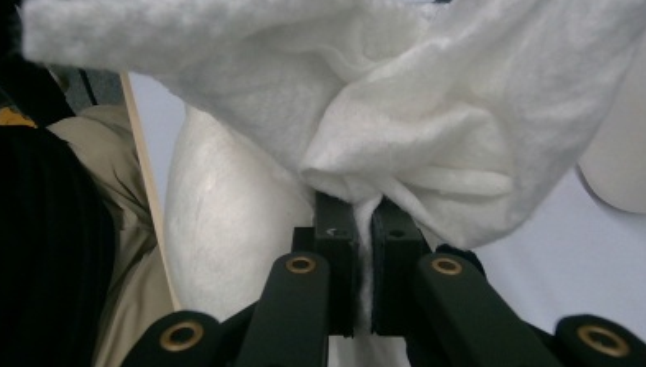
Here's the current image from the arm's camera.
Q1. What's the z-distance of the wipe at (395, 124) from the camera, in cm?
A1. 8.6 cm

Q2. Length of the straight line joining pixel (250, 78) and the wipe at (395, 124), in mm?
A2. 36 mm

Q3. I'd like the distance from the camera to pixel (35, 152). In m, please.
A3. 0.354 m

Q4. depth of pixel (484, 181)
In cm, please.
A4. 9.0 cm

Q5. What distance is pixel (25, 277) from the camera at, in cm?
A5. 30.1 cm

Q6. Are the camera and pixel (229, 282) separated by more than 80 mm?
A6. yes

